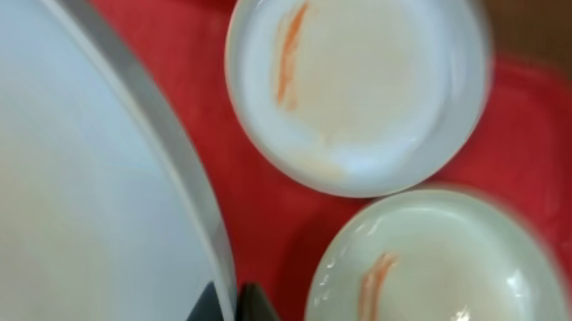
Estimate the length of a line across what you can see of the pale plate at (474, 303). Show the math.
Actual span ≈ 17.2 cm
Edges: (312, 284), (563, 284)
Span in the image = 563 − 312 = 251 px
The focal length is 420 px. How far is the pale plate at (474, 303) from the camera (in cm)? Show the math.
Depth = focal length × actual span ÷ span in the image = 420 × 17.2 ÷ 251 = 28.8 cm
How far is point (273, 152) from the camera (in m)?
0.283
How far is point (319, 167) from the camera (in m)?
0.289
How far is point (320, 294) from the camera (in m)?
0.277
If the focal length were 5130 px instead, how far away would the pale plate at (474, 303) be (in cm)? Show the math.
Depth = focal length × actual span ÷ span in the image = 5130 × 17.2 ÷ 251 = 351.5 cm
